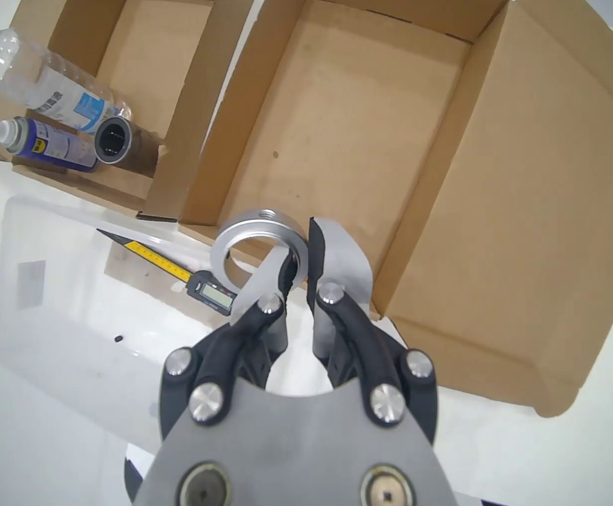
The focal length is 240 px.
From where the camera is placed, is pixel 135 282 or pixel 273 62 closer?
pixel 273 62

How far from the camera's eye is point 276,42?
0.244 metres

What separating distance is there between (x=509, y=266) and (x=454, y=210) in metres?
0.080

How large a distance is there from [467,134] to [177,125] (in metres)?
0.271

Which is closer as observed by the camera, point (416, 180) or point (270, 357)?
point (270, 357)

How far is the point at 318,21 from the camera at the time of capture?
257 millimetres

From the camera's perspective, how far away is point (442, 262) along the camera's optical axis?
0.204 meters

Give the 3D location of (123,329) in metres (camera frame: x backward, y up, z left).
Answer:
(-0.314, -0.106, 0.250)

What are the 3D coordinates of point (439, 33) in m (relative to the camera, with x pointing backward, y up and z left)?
(-0.242, 0.245, -0.150)

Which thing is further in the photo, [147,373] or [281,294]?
[147,373]

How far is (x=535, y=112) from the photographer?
0.641 ft

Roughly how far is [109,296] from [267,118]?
1.040ft

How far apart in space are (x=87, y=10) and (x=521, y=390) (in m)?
0.655

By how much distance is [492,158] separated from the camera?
0.195 metres

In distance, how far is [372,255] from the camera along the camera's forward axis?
269 mm

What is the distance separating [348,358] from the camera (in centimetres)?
7.8

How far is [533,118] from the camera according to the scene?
0.196 m

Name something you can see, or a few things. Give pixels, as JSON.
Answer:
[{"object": "silver metal ring", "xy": [254, 220]}]
